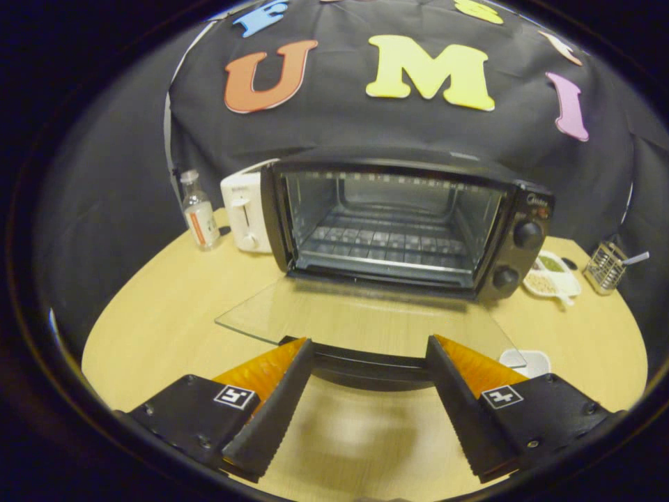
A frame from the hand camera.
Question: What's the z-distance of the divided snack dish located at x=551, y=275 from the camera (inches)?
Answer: 10.5 in.

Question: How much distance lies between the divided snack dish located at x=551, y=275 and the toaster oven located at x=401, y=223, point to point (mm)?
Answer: 326 mm.

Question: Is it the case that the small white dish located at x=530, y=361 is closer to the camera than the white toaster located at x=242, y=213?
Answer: Yep.

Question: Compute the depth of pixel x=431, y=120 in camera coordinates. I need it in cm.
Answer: 44.3 cm.

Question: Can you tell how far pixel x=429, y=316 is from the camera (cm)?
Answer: 26.4 cm.

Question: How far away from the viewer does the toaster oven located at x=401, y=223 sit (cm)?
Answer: 40.3 cm.

